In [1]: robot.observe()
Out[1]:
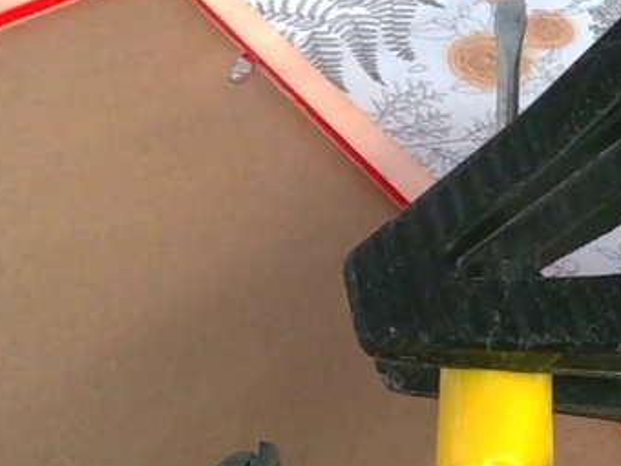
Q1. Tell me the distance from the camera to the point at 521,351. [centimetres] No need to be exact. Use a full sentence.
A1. The camera is separated from the point at 521,351 by 10 centimetres.

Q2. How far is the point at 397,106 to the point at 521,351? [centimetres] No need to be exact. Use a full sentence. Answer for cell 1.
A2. The vector from the point at 397,106 to the point at 521,351 has a length of 28 centimetres.

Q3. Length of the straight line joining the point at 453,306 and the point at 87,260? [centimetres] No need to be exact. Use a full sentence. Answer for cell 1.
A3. From the point at 453,306 to the point at 87,260 it is 23 centimetres.

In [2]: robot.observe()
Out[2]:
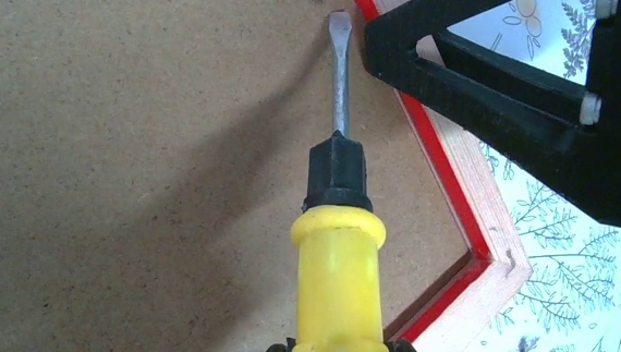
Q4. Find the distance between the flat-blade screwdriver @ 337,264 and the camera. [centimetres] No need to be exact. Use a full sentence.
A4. From the lens, the flat-blade screwdriver @ 337,264 is about 9 centimetres away.

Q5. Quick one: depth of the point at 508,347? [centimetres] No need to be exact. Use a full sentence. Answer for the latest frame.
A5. Seen from the camera, the point at 508,347 lies at a depth of 18 centimetres.

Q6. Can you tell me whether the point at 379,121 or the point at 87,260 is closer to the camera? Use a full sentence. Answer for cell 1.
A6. Depth-wise, of the point at 379,121 and the point at 87,260, the nearer is the point at 87,260.

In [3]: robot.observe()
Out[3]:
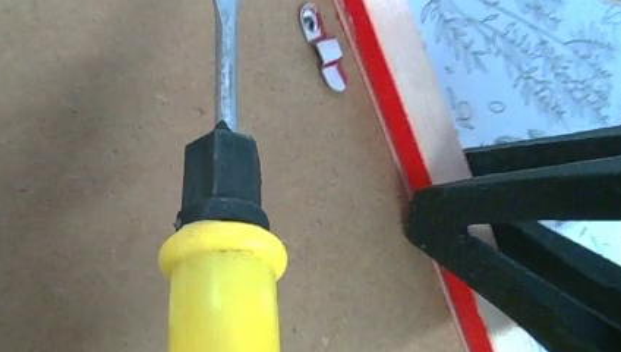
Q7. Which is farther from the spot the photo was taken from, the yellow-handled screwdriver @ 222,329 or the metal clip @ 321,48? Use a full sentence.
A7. Of the yellow-handled screwdriver @ 222,329 and the metal clip @ 321,48, the camera is farther from the metal clip.

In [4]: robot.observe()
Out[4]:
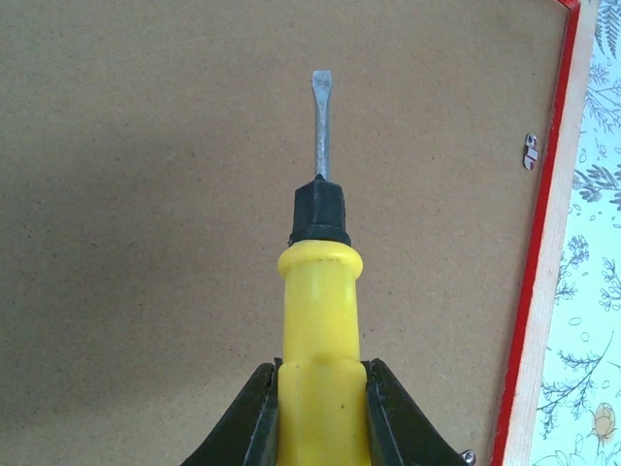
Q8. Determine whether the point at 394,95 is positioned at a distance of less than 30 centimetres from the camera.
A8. yes

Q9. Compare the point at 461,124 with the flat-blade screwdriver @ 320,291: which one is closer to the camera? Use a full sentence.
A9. From the camera's viewpoint, the closer of the point at 461,124 and the flat-blade screwdriver @ 320,291 is the flat-blade screwdriver @ 320,291.

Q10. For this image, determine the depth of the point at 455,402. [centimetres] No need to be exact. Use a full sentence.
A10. From the lens, the point at 455,402 is about 20 centimetres away.

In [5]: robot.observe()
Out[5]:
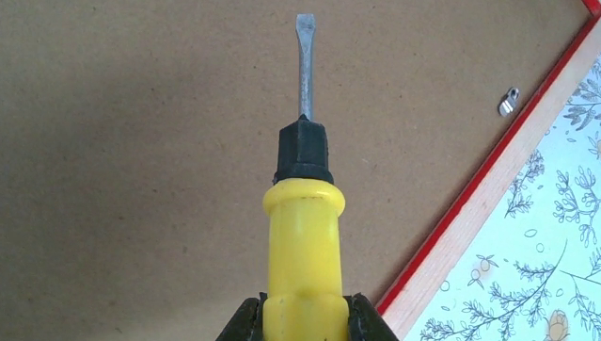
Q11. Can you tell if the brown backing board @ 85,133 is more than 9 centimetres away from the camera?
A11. yes

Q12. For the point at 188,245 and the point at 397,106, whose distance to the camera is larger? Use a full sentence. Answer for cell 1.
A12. Of the point at 188,245 and the point at 397,106, the camera is farther from the point at 397,106.

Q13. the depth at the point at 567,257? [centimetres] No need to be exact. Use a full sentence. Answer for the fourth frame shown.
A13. From the lens, the point at 567,257 is about 25 centimetres away.

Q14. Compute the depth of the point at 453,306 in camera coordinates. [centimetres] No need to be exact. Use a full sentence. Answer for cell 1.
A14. The camera is separated from the point at 453,306 by 10 centimetres.

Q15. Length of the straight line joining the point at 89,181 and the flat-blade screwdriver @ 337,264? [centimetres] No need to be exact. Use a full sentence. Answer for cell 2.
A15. The straight-line distance between the point at 89,181 and the flat-blade screwdriver @ 337,264 is 6 centimetres.

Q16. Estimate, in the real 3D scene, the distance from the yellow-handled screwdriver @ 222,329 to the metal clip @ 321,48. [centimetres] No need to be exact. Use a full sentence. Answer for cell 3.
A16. A string stretched from the yellow-handled screwdriver @ 222,329 to the metal clip @ 321,48 would measure 10 centimetres.

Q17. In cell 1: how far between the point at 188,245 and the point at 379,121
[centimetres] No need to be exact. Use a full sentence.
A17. From the point at 188,245 to the point at 379,121 it is 11 centimetres.

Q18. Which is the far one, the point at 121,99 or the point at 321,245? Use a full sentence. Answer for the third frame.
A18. Looking at the point at 121,99 and the point at 321,245, the one further back is the point at 321,245.

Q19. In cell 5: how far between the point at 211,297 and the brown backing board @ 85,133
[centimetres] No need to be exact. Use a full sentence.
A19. The distance separating the point at 211,297 and the brown backing board @ 85,133 is roughly 8 centimetres.

